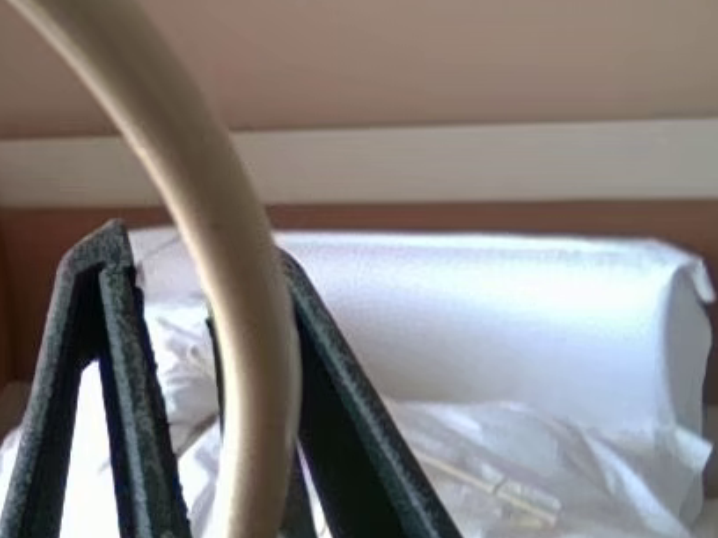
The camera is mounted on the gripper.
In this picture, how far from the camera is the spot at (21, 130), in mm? It's roughly 1744 mm from the lens.
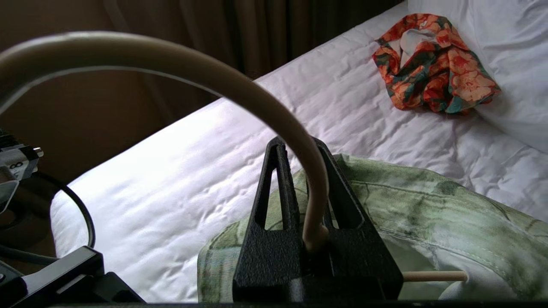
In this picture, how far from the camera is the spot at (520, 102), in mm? It's roughly 641 mm from the lens.
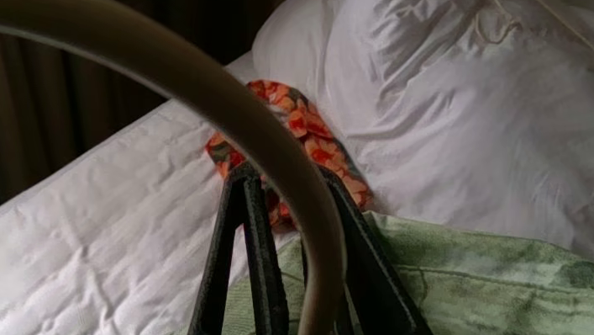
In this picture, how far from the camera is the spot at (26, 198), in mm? It's roughly 979 mm from the lens.
